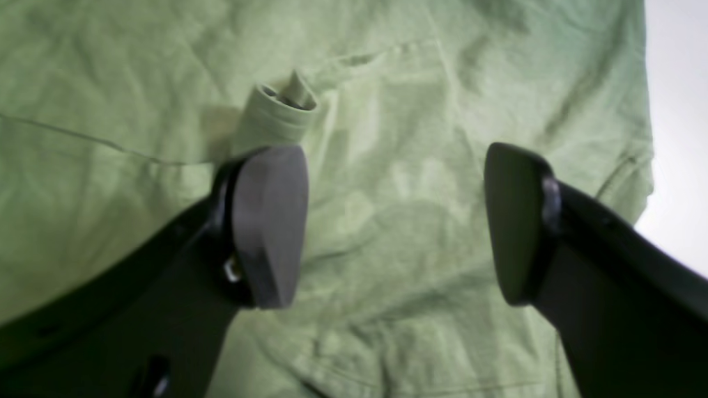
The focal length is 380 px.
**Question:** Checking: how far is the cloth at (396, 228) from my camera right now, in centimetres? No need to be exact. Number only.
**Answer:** 20

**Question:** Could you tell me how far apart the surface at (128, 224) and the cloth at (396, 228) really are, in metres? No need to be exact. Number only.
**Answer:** 0.13

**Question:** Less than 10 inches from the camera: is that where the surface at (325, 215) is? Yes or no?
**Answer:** yes

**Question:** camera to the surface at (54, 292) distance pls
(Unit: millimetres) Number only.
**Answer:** 185

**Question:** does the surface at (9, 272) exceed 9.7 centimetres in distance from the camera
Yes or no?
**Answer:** yes

